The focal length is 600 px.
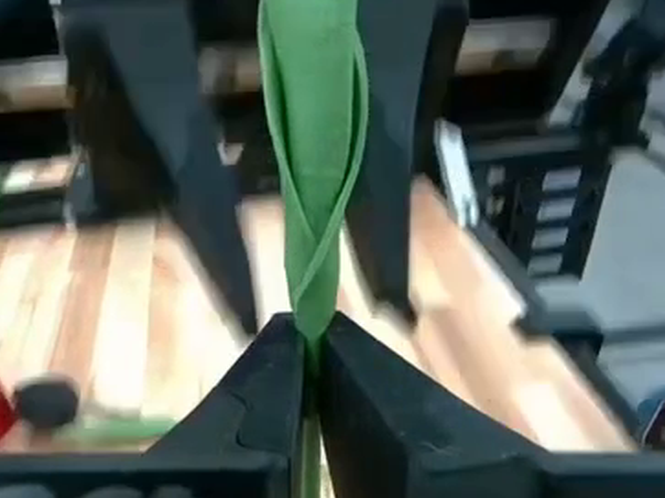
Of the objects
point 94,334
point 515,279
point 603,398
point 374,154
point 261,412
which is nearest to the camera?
point 261,412

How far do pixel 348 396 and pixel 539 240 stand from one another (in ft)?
2.511

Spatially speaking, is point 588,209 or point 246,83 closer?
point 246,83

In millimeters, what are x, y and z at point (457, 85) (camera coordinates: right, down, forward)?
(37, -50, 183)

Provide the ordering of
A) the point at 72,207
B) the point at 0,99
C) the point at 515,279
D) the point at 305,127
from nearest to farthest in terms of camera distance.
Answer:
the point at 305,127 → the point at 0,99 → the point at 515,279 → the point at 72,207

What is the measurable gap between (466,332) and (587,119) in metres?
0.409

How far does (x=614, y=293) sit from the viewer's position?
1908 millimetres

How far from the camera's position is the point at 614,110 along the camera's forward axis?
0.739 metres

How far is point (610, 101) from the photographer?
73.4cm

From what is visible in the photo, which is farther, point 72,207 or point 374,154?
point 72,207

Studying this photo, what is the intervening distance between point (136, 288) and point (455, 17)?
47.2 centimetres

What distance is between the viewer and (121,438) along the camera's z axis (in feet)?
1.323

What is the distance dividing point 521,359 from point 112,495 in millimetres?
468

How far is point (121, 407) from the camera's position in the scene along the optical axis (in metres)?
0.429

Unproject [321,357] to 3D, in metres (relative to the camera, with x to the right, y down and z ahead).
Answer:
(-0.002, 0.017, 0.092)

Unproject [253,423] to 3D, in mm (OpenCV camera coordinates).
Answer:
(-9, 19, 65)

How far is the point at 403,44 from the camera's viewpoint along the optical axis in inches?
5.41

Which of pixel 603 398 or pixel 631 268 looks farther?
pixel 631 268

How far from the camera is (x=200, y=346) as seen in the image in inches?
19.07

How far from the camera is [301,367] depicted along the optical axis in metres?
0.083

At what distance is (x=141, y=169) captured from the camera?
5.92 inches

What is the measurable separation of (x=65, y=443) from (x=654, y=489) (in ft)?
1.423

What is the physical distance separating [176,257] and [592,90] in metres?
0.531
